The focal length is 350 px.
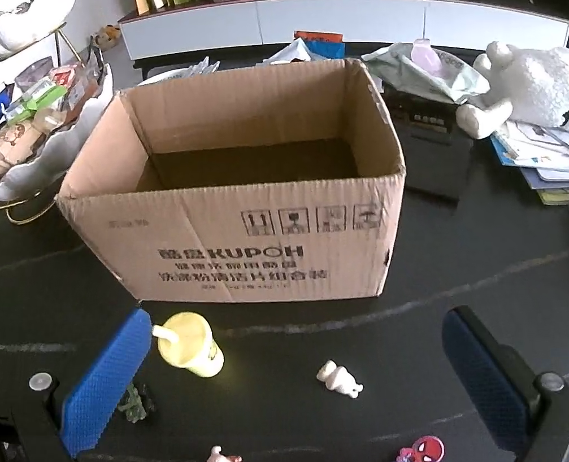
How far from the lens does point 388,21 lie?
108.2 centimetres

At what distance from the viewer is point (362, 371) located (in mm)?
257

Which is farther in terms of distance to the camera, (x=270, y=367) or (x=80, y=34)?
(x=80, y=34)

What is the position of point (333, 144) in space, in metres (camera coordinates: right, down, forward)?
(0.047, -0.082, 0.320)

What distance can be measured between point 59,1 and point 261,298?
0.48 meters

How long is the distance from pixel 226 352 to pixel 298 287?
0.280 ft

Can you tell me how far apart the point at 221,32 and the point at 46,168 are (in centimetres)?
115.0

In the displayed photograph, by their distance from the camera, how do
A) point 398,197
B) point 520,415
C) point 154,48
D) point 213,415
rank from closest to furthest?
point 520,415, point 398,197, point 213,415, point 154,48

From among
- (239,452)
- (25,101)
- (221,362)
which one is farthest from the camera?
(25,101)

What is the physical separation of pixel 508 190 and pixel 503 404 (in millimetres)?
362

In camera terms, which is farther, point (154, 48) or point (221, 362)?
point (154, 48)

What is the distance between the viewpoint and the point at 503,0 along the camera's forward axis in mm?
947

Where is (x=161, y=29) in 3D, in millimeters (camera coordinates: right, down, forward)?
(-540, -850, 1235)

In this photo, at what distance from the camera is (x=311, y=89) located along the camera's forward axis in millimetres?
282

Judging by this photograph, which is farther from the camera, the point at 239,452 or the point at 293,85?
the point at 293,85

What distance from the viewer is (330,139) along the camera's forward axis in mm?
314

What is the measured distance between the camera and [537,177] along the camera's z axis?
0.33m

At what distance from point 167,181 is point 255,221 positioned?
0.21 m

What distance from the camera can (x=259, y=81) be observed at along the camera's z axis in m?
0.28

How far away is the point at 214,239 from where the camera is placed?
0.22 meters

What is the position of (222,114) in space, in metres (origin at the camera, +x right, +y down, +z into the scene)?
(-0.057, -0.105, 0.299)

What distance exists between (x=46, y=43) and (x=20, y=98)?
2.27 metres

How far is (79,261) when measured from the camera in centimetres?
36.3
